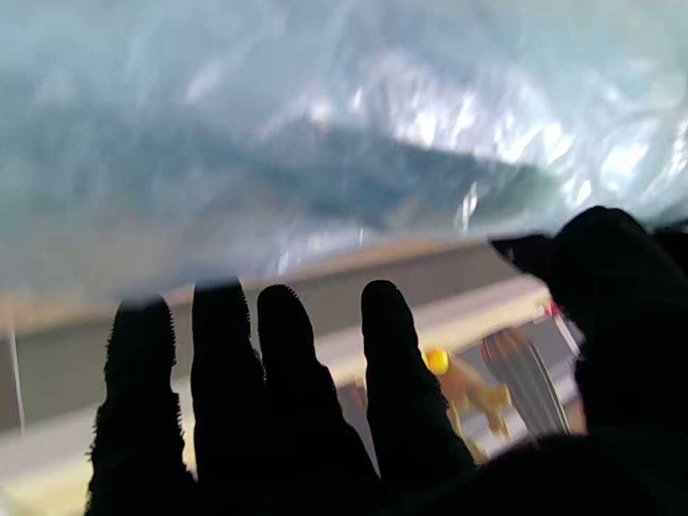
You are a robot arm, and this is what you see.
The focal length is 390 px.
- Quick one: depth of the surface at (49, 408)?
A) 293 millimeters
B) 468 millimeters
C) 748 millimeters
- A
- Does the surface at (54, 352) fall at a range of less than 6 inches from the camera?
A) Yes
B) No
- B
